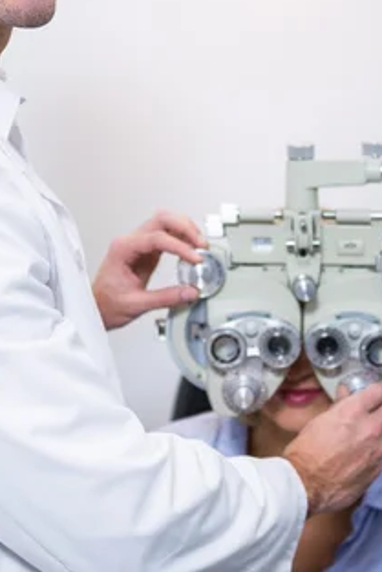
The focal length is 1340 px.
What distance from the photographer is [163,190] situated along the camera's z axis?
6.80 ft

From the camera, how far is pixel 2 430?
113 centimetres

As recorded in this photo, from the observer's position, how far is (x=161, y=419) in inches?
85.0

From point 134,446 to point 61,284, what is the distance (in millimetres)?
201

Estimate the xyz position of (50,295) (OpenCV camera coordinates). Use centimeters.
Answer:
(-13, 1, 122)

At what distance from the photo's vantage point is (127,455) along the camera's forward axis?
1.18m

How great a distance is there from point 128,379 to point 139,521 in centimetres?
99

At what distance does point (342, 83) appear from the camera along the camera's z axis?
200 cm

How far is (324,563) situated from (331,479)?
35 centimetres

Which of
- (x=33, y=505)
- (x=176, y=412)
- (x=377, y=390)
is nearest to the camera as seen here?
(x=33, y=505)

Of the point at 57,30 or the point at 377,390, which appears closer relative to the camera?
the point at 377,390

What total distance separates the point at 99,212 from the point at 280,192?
29 centimetres

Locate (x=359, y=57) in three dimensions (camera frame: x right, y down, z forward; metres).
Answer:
(0.25, -0.34, 1.99)

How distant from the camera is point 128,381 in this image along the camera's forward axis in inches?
85.0

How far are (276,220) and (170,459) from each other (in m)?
0.32

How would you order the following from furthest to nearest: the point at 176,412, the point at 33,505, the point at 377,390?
the point at 176,412, the point at 377,390, the point at 33,505

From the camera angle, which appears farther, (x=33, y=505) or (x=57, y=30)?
(x=57, y=30)

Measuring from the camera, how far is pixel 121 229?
2.09m

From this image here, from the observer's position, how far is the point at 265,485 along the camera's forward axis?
4.25ft

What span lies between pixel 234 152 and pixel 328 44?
214mm

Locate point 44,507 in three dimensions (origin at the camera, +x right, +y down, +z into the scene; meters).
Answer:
(-0.13, 0.19, 1.16)

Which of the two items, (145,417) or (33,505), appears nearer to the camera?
(33,505)

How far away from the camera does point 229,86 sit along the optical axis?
2030mm
